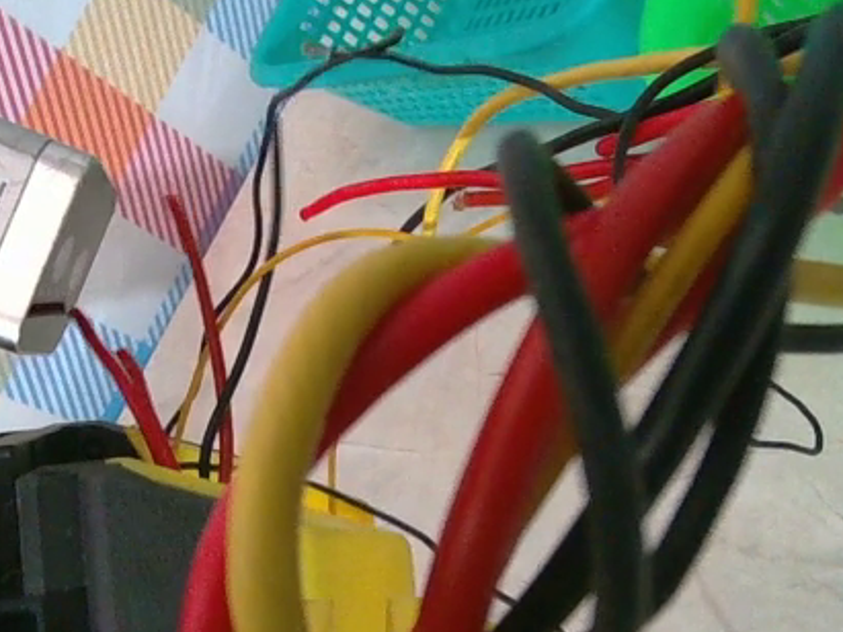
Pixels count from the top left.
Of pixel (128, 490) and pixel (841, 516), pixel (841, 516) is lower.
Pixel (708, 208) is 25 centimeters above the table.
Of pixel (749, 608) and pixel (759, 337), pixel (749, 608) is lower.
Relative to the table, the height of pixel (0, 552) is 23 centimeters.
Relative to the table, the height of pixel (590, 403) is 25 centimeters.
